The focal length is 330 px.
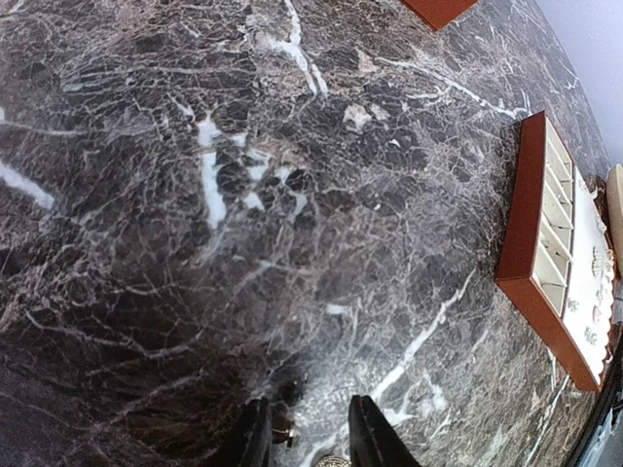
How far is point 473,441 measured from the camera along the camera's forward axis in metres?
0.14

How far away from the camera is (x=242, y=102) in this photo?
11.7cm

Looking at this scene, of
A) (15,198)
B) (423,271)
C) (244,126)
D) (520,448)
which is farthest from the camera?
(520,448)

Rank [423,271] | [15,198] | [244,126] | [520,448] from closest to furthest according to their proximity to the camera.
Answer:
[15,198], [244,126], [423,271], [520,448]

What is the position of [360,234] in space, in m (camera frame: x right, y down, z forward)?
(0.022, 0.000, 0.130)

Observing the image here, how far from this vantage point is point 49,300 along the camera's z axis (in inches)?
3.06

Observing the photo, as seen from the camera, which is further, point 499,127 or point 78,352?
point 499,127

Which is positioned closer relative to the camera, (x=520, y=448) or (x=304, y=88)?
(x=304, y=88)

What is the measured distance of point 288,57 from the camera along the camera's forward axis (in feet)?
0.43

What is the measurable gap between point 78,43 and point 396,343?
0.17 metres

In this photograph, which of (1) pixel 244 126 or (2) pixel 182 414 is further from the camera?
(1) pixel 244 126

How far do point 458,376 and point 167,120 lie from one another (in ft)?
0.55

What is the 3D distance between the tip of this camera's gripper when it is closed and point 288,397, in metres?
0.01

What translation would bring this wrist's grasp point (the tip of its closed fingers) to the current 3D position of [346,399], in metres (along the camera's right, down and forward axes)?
(0.014, 0.008, 0.022)

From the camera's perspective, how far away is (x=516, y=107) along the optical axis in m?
0.23

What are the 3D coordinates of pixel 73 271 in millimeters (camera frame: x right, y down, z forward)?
(-68, 11, 83)

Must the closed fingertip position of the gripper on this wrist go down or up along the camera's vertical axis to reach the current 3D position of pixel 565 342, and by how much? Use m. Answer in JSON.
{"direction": "down", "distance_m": 0.022}

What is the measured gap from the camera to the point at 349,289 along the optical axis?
124 mm

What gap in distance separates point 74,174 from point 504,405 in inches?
9.49

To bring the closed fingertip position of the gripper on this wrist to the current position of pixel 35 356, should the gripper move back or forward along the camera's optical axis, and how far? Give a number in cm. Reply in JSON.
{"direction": "back", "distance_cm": 2.0}

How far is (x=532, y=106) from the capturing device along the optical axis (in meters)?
0.25

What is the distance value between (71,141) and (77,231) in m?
0.03

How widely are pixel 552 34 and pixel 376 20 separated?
53.4 cm

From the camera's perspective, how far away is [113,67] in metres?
0.10

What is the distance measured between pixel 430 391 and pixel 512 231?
10.9 cm

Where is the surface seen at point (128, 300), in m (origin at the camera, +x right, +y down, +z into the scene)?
(-0.052, 0.019, 0.089)

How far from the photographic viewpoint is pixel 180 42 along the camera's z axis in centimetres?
10.9
